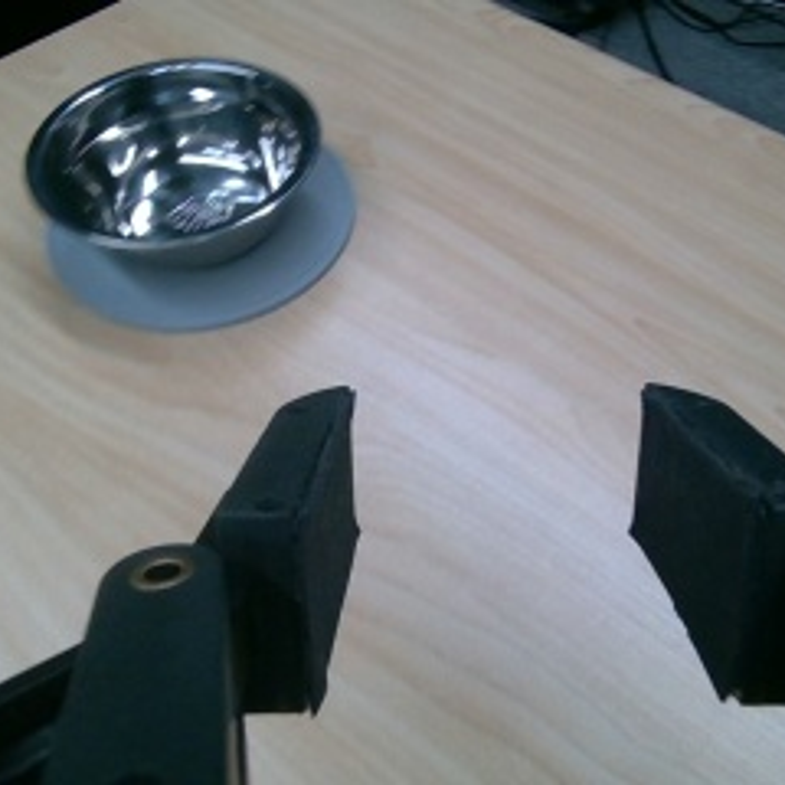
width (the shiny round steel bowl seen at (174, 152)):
13.3 cm
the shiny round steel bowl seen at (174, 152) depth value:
38.0 cm
